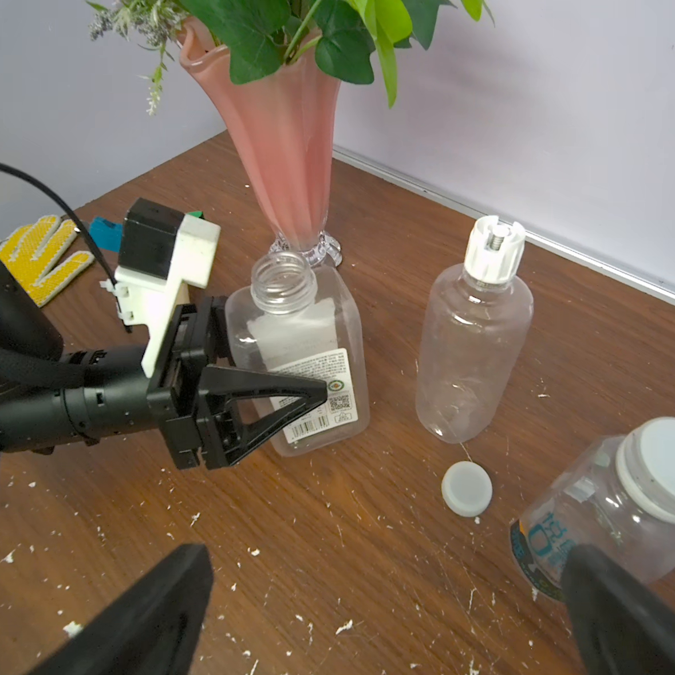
Query: If you're looking at the loose cap seen at (466, 486) in the image and want to look at the vase next, which way do you shift your gaze, left or right?
Result: Left
Query: If a bug swapped left and right in a detector, which object would it wrongly call the left one, the vase or the slim capped bottle seen at (476, 344)?
Result: The slim capped bottle
Query: Someone behind the camera has a finger on the open-necked square bottle seen at (302, 332). Should I tell them to slide it right or left to reach the slim capped bottle seen at (476, 344)?
Result: Right
Query: If the loose cap seen at (466, 486) shifted slightly right in the frame, would the horizontal distance between the loose cap seen at (466, 486) and the open-necked square bottle seen at (302, 332) shrink?
Result: No
